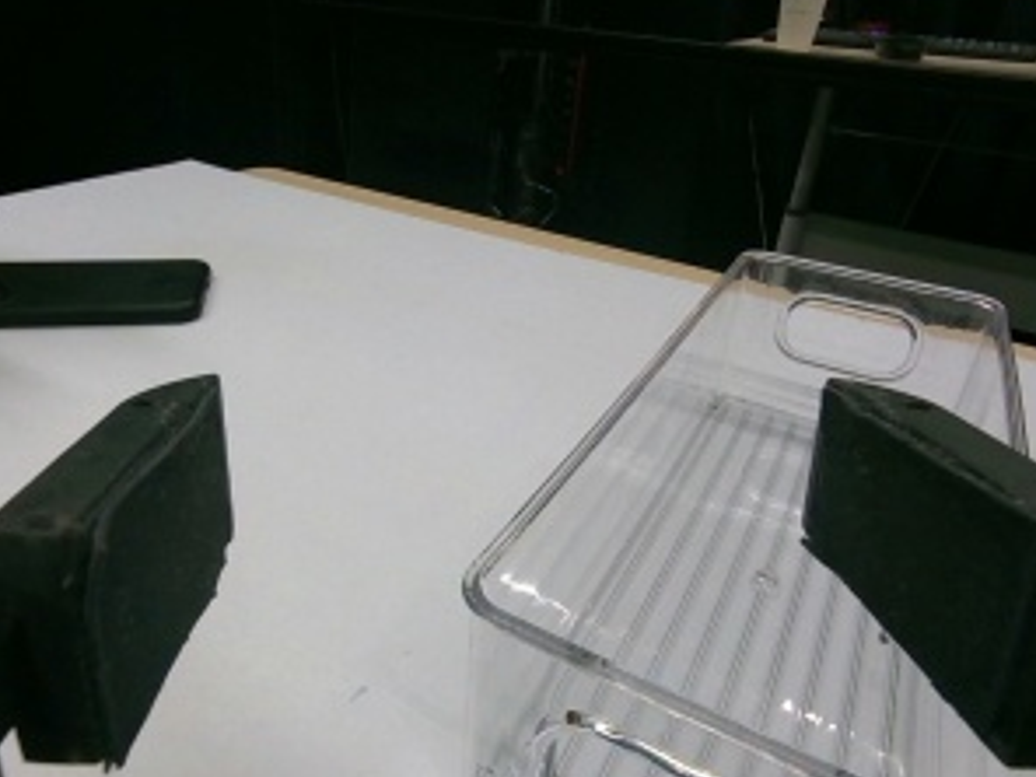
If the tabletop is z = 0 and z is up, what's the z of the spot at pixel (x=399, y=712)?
~0.0 cm
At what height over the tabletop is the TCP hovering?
~12.0 cm
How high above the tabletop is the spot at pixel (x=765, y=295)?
~6.0 cm
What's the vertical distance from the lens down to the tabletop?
~17.6 cm
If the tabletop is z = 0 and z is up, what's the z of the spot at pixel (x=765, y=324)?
~4.6 cm
